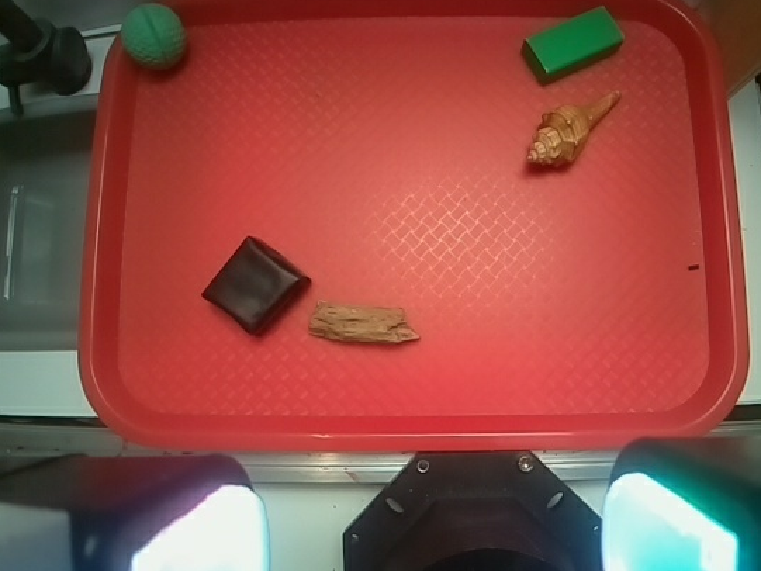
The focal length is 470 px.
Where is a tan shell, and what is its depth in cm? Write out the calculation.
Position in the image: (568, 131)
Edge pixels: (552, 111), (587, 137)
Span in the image = √((587 − 552)² + (137 − 111)²) = 44 px
True span ≈ 2.7 cm
Distance = focal length × true span ÷ span in the image = 470 × 2.7 ÷ 44 = 28.8 cm
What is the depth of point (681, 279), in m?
0.29
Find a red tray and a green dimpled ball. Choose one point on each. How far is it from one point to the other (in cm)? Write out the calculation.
Red tray: at (414, 418), depth ≈ 28.1 cm
Green dimpled ball: at (152, 34), depth ≈ 28.3 cm
Gap across the image ≈ 29.8 cm
Depth gap = 28.3 − 28.1 = 0.2 cm
Straight-line distance = √(gap across the image² + depth gap²) = √(29.8² + 0.2²) = 29.8 cm
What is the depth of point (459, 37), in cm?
30.4
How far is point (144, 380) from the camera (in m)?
0.29
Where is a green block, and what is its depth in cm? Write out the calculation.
Position in the image: (571, 42)
Edge pixels: (562, 22), (583, 67)
Span in the image = √((583 − 562)² + (67 − 22)²) = 50 px
True span ≈ 3.3 cm
Distance = focal length × true span ÷ span in the image = 470 × 3.3 ÷ 50 = 31.0 cm
